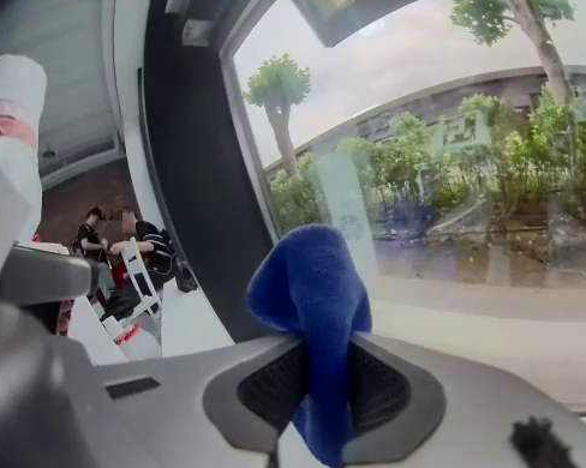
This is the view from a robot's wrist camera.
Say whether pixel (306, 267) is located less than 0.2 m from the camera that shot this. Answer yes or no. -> Yes.
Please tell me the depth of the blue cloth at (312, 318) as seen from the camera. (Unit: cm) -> Depth: 8.7 cm.
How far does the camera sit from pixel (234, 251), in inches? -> Pixel (234, 251) sits about 10.3 in away.
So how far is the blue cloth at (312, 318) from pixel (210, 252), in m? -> It's about 0.213 m.
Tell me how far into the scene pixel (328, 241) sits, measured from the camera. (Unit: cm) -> Looks like 10.4 cm.
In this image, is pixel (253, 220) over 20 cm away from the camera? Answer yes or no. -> Yes.
